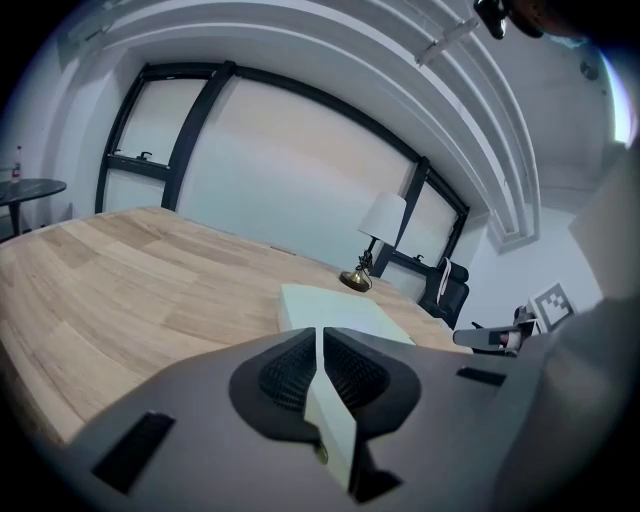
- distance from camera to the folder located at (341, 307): 27.0 cm
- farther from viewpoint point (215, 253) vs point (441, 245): point (441, 245)
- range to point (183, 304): 18.2 cm
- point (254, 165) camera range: 82.5 cm
